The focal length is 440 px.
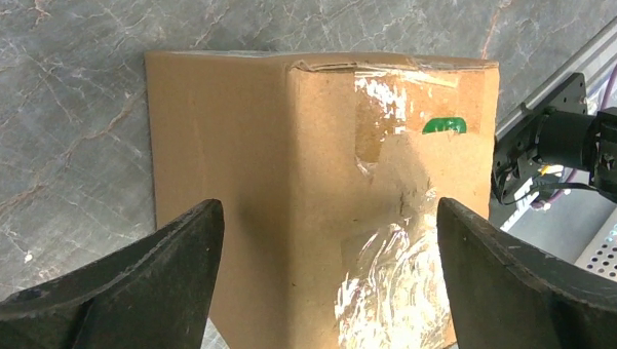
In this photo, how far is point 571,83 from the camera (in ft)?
1.699

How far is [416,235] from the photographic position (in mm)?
151

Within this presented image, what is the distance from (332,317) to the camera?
139mm

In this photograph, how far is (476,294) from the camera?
104 millimetres

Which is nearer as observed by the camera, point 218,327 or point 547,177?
point 218,327

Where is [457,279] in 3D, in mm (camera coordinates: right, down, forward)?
(41, 29, 121)

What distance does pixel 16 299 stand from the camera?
0.235 ft

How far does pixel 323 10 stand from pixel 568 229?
50.8 centimetres

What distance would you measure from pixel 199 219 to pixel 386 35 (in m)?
0.281

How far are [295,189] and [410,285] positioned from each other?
0.060 m

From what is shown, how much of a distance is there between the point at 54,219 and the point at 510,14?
1.432 ft

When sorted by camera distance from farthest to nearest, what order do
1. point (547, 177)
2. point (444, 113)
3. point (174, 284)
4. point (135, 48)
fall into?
point (547, 177), point (135, 48), point (444, 113), point (174, 284)

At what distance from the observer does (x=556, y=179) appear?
0.546 m

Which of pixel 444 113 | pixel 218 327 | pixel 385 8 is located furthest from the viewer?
pixel 385 8

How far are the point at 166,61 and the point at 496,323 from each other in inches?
7.47

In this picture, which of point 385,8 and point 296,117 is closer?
point 296,117

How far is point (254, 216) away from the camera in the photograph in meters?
0.147

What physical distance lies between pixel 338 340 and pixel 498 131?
1.299ft

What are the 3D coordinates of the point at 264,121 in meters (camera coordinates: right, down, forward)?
(-0.013, -0.016, 0.134)

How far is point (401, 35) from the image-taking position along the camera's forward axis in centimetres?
36.4

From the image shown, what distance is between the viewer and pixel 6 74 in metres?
0.230

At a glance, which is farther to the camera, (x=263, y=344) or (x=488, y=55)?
(x=488, y=55)

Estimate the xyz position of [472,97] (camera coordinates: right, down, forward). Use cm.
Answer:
(5.8, -2.8, 15.3)
